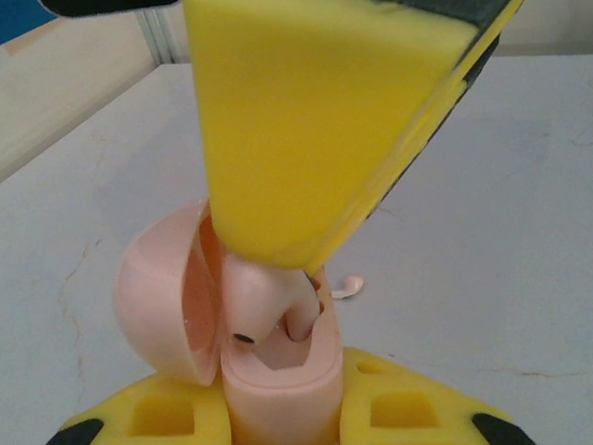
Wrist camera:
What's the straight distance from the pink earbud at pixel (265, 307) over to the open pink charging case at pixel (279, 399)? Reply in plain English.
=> The direct distance between the pink earbud at pixel (265, 307) and the open pink charging case at pixel (279, 399) works out to 1.3 cm.
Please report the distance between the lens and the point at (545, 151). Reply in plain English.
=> The distance between the lens and the point at (545, 151) is 37.9 cm.
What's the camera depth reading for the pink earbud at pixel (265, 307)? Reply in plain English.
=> Along the camera's viewing axis, the pink earbud at pixel (265, 307) is 6.5 cm out.
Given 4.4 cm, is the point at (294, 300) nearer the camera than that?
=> No.
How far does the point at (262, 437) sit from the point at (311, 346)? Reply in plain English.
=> Straight-line distance, the point at (311, 346) to the point at (262, 437): 1.6 cm.
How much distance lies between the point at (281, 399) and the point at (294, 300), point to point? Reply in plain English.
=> The Euclidean distance from the point at (281, 399) to the point at (294, 300) measures 1.5 cm.
